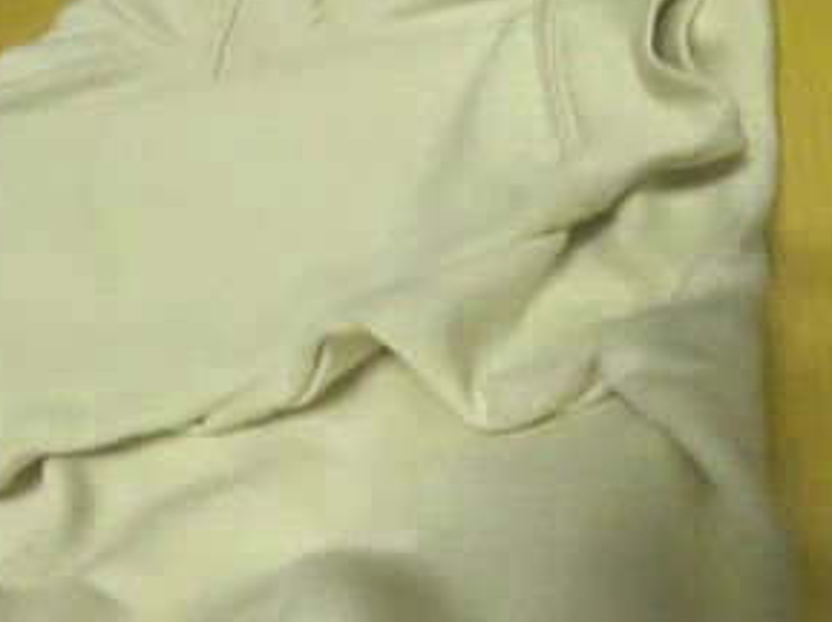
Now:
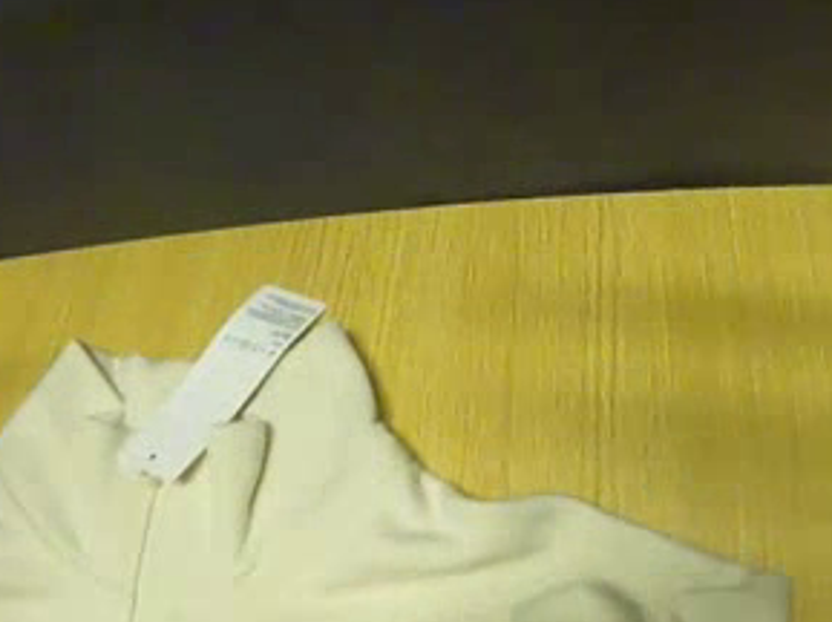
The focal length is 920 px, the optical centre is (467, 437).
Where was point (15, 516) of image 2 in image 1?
[118, 24]
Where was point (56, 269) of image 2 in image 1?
out of view
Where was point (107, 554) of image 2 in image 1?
[201, 34]
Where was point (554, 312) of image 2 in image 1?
out of view
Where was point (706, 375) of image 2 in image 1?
out of view
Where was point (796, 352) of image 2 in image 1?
out of view
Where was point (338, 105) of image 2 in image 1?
out of view
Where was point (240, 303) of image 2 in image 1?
out of view
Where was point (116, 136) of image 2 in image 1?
out of view
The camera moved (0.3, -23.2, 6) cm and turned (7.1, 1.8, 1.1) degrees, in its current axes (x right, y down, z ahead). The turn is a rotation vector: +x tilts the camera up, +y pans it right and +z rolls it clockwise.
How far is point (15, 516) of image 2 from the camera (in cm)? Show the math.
Same point in image 1: (118, 24)
Lens distortion: too large to triangulate
Estimated depth ≈ 38.7 cm
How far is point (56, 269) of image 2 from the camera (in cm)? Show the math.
Same point in image 1: out of view, so can't triangulate
Estimated depth ≈ 47.5 cm
